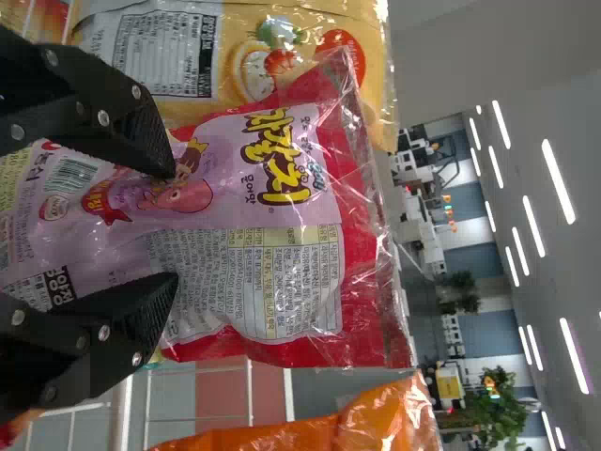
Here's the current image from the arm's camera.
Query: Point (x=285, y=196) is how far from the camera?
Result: 14 centimeters
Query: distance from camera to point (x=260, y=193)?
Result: 14 centimeters
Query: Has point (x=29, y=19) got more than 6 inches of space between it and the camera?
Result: yep
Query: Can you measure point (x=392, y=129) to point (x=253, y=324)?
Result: 18 centimeters
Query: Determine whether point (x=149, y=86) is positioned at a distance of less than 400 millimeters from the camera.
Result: yep
